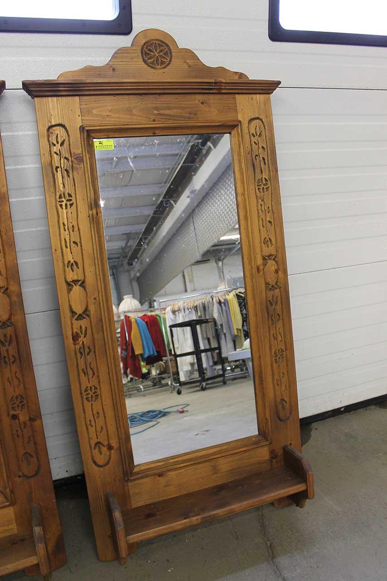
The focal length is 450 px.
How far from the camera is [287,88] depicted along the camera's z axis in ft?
8.51

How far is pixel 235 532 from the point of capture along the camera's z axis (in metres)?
1.99

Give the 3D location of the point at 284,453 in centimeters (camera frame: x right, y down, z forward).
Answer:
(45, 81, 222)

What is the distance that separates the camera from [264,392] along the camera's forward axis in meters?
2.22

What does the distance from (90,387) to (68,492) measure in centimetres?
75

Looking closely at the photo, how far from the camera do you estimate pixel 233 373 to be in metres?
2.23

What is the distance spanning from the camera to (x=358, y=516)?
6.58 feet

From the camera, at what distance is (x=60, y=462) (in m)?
2.32

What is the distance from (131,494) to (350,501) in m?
1.03

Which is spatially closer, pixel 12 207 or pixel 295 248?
pixel 12 207

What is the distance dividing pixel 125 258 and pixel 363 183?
1673 millimetres

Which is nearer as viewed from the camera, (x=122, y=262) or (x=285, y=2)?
(x=122, y=262)

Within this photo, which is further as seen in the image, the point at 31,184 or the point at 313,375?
the point at 313,375

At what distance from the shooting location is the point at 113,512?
5.90 ft

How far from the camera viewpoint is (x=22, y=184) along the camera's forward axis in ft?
7.18

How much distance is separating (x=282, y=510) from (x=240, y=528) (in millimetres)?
230

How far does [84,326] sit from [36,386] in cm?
47

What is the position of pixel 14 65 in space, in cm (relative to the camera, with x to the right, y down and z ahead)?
(-84, -106, 212)

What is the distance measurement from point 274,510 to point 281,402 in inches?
19.6

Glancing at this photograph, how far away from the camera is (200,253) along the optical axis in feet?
7.20

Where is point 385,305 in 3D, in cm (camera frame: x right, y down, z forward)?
(127, 10, 297)
